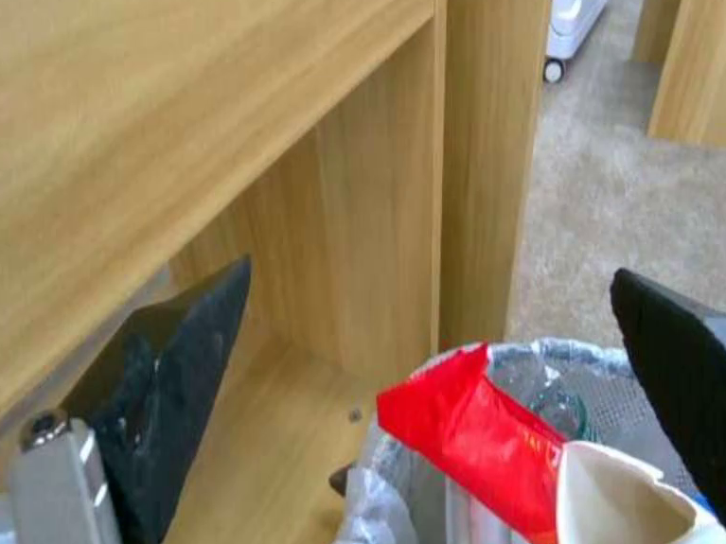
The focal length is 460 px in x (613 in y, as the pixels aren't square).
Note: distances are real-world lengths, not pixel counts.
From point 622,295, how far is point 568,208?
0.809 meters

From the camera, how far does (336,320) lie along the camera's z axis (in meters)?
0.509

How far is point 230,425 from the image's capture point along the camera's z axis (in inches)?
19.76

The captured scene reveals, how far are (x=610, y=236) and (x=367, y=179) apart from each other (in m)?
0.579

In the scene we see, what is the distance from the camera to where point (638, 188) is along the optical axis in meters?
0.859

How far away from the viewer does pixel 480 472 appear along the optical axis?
0.242m

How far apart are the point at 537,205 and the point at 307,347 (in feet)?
1.748

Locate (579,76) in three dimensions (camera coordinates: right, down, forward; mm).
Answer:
(581, -394, 1203)

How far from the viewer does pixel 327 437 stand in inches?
19.04

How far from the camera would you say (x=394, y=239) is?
416mm

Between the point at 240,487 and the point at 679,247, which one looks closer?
the point at 240,487

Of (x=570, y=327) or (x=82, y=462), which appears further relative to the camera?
(x=570, y=327)

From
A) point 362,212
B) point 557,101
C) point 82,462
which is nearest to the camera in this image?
point 82,462

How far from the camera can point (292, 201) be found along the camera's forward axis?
0.460m

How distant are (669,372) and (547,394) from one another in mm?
227

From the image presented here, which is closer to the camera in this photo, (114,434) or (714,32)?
(114,434)

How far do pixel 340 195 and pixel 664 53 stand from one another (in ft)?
3.884

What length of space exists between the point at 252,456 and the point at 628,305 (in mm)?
428

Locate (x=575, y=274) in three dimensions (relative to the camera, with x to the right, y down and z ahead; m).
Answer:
(0.350, 0.004, 0.740)

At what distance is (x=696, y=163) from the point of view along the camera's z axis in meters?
0.885

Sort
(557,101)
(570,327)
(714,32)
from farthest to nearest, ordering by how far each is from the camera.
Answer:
(557,101) > (714,32) > (570,327)

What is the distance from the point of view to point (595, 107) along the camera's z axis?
1.080 metres

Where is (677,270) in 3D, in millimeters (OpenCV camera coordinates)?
(511, -3, 713)
